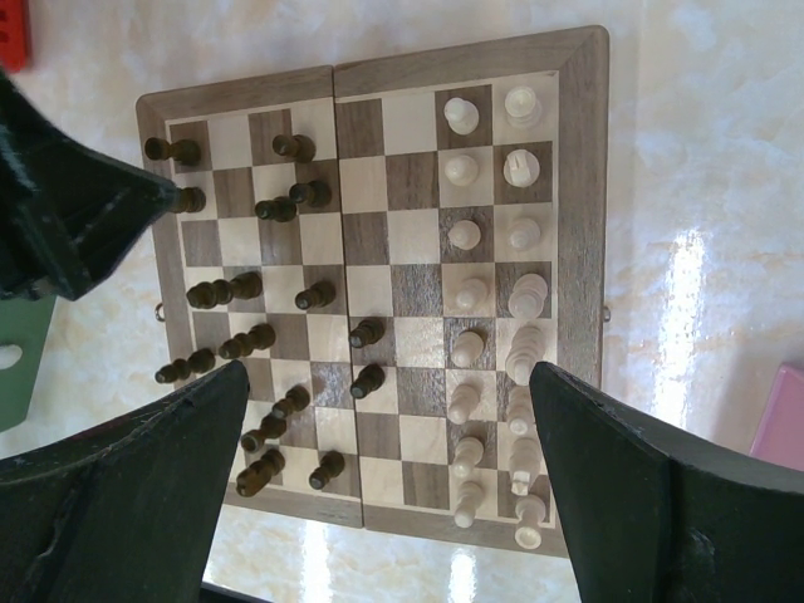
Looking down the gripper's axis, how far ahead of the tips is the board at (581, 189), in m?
0.124 m
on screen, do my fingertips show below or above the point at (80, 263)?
below
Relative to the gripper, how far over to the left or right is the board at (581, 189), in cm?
right: 9.5 cm
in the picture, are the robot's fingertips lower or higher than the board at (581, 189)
lower
